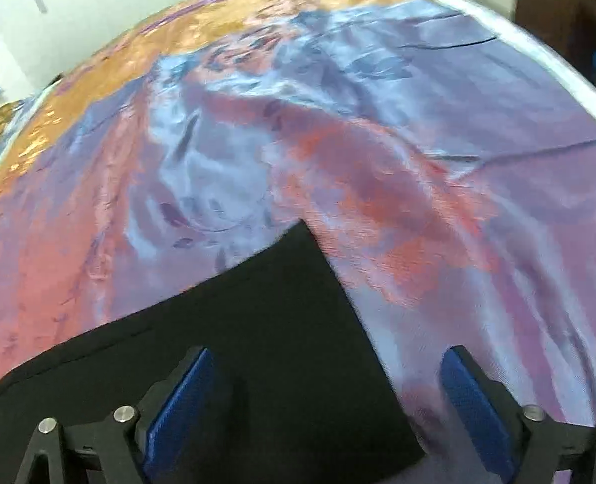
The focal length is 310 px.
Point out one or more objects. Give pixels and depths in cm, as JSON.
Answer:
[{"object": "pants", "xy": [273, 346], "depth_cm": 13.0}]

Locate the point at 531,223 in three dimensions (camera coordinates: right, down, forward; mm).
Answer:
(117, -12, 123)

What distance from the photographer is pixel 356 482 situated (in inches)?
3.68

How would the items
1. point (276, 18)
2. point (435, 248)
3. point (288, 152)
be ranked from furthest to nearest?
point (276, 18)
point (288, 152)
point (435, 248)

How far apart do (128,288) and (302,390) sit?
4.90 inches

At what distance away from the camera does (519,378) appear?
0.094 meters

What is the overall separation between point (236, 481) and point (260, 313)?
3.16 inches

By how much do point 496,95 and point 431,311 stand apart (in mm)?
176

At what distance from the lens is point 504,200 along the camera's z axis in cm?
13.3

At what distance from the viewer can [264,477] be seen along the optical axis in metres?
0.102

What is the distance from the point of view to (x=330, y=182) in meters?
0.166

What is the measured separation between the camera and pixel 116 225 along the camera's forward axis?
0.661 feet

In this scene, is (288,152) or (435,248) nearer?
(435,248)

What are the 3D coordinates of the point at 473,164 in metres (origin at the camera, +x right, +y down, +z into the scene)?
(0.097, -0.045, 0.149)

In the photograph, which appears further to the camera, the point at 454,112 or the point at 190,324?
the point at 454,112

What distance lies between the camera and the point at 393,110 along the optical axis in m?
0.186

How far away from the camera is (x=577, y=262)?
0.349ft

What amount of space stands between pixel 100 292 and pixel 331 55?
0.270 meters
